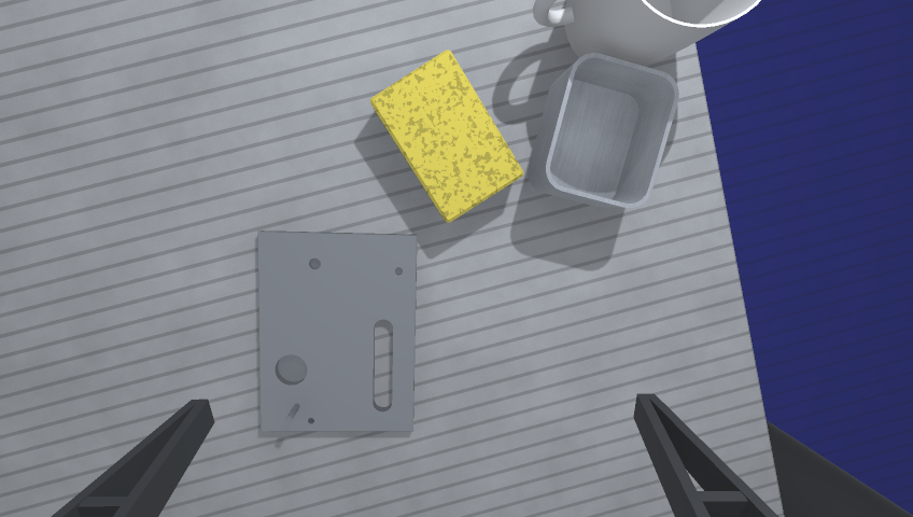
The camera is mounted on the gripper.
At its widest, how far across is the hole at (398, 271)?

6 mm

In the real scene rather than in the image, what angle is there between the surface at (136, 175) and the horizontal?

0 deg

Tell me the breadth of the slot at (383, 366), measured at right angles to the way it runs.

14 mm

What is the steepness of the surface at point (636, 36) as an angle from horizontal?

89 deg

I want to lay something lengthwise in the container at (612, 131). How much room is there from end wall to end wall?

81 mm

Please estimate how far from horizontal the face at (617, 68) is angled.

88 deg

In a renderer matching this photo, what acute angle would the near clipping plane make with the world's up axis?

83 deg

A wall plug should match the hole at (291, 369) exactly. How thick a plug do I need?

23 mm

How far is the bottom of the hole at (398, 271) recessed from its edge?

3 mm

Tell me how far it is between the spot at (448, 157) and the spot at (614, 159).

129 mm

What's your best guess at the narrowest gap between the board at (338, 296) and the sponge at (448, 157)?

22 mm

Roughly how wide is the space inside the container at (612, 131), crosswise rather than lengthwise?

65 mm

